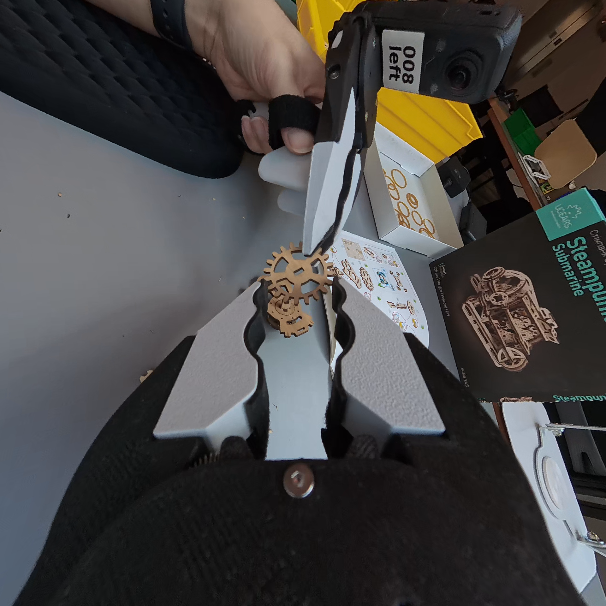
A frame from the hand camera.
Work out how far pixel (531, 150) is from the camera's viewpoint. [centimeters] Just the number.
173.4
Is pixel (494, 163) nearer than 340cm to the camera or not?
Yes.
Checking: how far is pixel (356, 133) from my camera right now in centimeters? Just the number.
19.2
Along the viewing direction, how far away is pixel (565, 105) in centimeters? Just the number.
362.9
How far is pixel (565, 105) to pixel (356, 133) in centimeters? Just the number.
572.8
